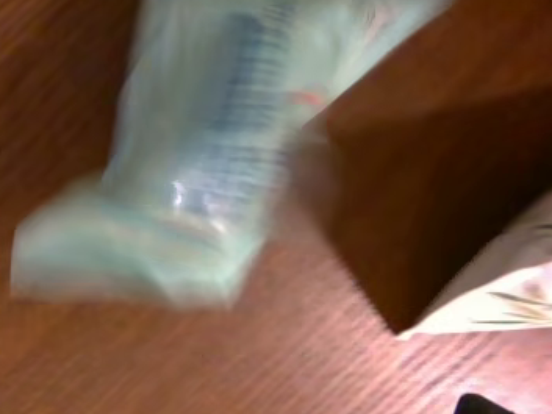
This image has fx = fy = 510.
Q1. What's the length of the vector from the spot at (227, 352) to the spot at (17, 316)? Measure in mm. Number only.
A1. 73

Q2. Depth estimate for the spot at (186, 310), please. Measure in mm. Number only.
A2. 172

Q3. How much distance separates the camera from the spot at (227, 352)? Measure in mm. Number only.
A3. 178

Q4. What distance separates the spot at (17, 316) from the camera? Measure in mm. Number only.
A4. 153

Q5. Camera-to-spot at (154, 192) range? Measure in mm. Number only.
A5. 162

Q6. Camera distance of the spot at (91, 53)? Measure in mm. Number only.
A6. 156

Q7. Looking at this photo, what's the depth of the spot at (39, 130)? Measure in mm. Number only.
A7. 152

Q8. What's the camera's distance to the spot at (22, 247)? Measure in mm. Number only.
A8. 152

